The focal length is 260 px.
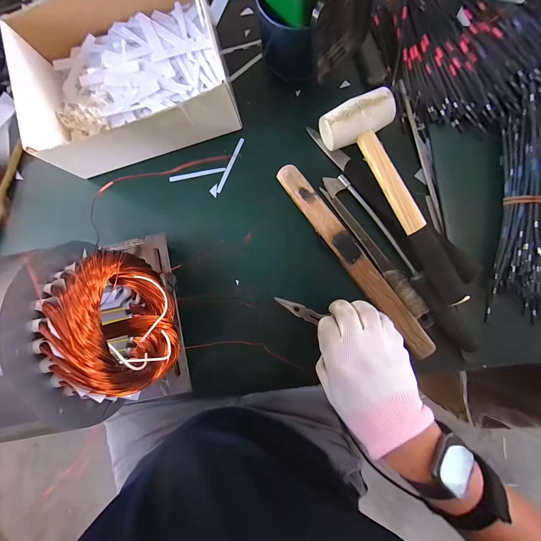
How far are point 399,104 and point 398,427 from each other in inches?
14.53

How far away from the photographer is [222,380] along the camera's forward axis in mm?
493

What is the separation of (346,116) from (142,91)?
25.7 centimetres

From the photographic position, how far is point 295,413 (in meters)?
0.477

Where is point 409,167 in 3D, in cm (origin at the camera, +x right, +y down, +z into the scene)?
(17.7, -13.1, 32.7)

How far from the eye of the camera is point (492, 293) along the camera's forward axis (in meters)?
0.294

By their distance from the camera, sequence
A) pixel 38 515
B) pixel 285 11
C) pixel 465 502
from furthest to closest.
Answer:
pixel 38 515
pixel 285 11
pixel 465 502

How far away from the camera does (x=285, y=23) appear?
0.905 feet

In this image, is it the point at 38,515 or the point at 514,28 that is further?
the point at 38,515

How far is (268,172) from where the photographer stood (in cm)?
34.1

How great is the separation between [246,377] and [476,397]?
0.558 meters

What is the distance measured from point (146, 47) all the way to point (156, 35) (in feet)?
0.061

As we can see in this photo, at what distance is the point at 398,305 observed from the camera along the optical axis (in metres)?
0.300

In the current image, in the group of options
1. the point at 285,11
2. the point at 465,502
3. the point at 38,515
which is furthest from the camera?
the point at 38,515

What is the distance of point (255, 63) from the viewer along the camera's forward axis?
0.358 m

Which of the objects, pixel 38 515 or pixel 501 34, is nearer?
pixel 501 34

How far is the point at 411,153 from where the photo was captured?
32.6 centimetres

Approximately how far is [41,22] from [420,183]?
19.96 inches

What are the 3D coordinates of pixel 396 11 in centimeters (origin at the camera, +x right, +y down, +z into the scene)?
(15.4, -31.7, 31.4)

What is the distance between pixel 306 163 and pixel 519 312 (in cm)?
31.2

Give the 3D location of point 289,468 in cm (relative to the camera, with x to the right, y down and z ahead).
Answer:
(3.0, 30.5, 39.6)

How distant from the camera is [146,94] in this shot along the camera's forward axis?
327mm

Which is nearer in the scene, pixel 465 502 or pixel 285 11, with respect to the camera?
pixel 465 502
